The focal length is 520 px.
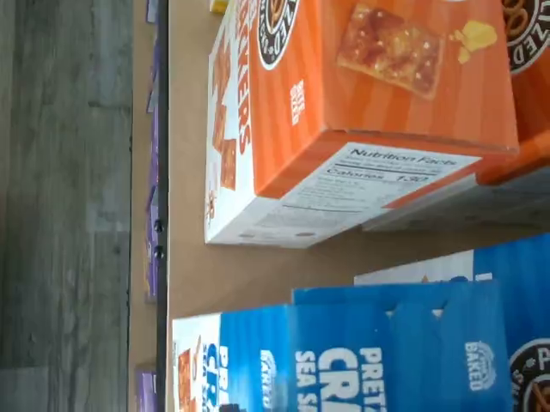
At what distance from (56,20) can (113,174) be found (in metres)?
0.353

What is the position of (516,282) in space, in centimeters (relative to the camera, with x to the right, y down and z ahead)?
(10.2, 2.9, 22.8)

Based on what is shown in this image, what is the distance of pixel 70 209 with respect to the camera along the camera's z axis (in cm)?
101.4

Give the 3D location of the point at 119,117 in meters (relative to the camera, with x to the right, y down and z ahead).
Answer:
(-0.340, -0.205, 1.085)

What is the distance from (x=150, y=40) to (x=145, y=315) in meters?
0.560

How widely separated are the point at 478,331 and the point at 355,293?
0.137ft

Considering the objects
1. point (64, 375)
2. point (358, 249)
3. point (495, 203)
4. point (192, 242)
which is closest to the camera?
point (495, 203)

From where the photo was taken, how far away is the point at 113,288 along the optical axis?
3.304 feet

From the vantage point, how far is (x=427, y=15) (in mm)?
171

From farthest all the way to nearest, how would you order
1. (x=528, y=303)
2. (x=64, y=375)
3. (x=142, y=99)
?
(x=142, y=99) > (x=64, y=375) > (x=528, y=303)

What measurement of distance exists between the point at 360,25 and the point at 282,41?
0.039 meters

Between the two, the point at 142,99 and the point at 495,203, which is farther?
the point at 142,99

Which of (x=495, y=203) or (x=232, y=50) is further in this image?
(x=495, y=203)

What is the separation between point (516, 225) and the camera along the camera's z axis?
40.3 centimetres

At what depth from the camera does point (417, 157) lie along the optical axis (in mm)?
178

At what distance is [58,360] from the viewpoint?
950 mm

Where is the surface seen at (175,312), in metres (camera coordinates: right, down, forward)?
(-0.068, 0.062, 0.332)

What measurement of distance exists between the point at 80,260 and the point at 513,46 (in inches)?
36.08

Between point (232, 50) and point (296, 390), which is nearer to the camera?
point (296, 390)

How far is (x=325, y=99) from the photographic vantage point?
6.17 inches

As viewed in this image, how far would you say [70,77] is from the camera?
42.26 inches

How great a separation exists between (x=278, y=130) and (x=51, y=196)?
0.927 meters

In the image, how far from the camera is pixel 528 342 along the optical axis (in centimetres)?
21.4
